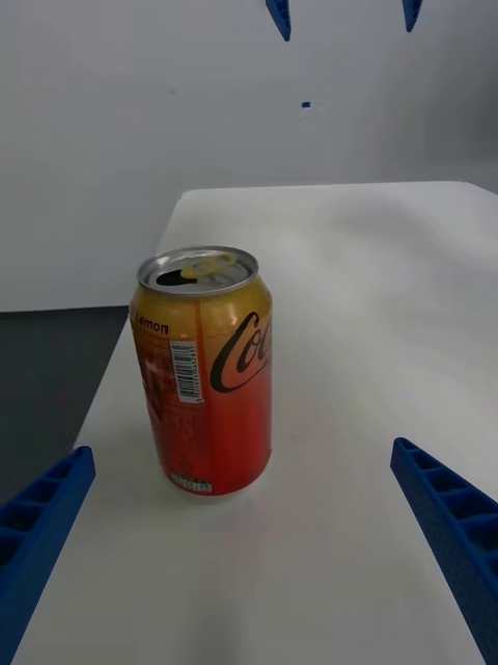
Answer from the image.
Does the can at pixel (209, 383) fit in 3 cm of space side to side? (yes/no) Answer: no
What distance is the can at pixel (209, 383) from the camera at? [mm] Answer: about 173 mm
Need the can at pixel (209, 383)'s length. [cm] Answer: about 12.8 cm
